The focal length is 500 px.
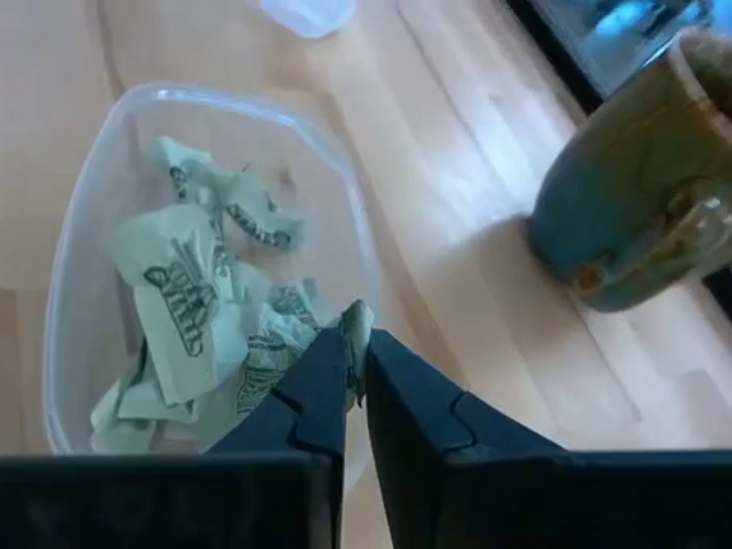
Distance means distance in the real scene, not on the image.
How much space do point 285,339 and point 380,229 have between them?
0.103 metres

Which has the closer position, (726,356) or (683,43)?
(683,43)

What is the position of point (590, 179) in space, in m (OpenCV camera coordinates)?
(0.104, -0.045, 0.242)

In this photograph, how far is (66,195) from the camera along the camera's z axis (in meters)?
0.188

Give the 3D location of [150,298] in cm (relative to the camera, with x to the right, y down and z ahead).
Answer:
(-6.9, 0.8, 15.3)

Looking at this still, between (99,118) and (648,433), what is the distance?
304 millimetres

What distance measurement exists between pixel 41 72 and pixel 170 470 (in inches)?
9.71

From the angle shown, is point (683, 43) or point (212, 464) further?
point (683, 43)

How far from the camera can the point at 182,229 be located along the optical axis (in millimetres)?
157

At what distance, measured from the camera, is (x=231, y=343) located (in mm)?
157

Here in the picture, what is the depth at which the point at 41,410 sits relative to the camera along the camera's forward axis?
147 millimetres

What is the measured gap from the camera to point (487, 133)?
0.341m

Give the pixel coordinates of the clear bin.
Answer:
(63,307)

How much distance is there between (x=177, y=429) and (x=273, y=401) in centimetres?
10.1

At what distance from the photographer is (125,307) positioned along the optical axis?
0.175 metres

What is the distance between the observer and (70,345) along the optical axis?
0.159 meters

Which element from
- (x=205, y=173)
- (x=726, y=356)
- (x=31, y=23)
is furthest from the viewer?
(x=726, y=356)

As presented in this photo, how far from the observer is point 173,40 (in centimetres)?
25.9
